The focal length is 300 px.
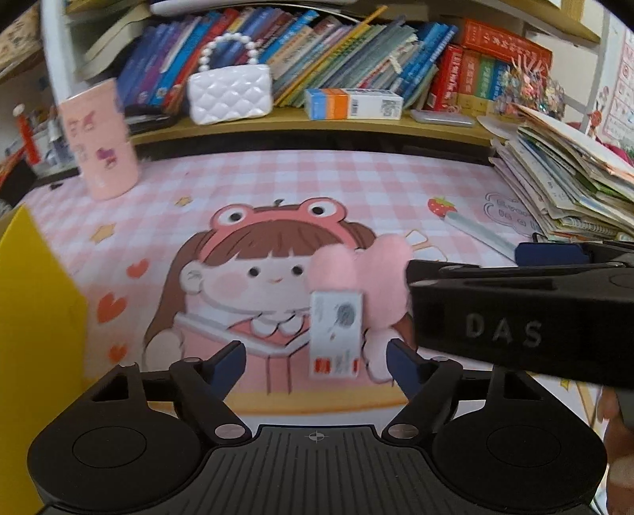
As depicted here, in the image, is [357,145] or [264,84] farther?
[357,145]

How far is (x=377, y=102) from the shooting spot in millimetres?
390

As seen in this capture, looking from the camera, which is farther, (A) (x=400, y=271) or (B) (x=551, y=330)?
(A) (x=400, y=271)

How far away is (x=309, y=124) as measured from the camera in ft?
1.30

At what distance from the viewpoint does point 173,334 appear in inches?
7.99

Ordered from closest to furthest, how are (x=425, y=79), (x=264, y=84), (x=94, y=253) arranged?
(x=94, y=253)
(x=264, y=84)
(x=425, y=79)

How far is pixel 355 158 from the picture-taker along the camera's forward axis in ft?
1.29

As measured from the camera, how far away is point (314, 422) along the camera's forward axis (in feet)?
0.55

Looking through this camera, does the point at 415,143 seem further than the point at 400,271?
Yes

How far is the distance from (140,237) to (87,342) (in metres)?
0.13

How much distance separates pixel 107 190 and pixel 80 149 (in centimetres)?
7.4

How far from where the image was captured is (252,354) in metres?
0.20

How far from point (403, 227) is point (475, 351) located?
0.794 ft

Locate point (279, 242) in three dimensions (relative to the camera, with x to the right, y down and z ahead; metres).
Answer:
(-0.036, -0.029, 0.274)

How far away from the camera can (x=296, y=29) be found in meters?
0.34

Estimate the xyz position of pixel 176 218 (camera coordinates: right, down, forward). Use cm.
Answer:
(-15.7, -6.1, 29.7)

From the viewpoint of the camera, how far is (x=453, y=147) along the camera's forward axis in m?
0.43

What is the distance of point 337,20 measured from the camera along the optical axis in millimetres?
336

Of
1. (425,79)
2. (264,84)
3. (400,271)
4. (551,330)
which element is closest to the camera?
(551,330)

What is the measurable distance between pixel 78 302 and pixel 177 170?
24.8 centimetres

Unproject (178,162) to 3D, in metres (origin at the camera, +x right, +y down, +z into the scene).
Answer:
(-0.213, -0.169, 0.391)

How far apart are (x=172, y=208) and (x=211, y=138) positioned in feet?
0.58

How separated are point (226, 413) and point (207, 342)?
14.7 centimetres
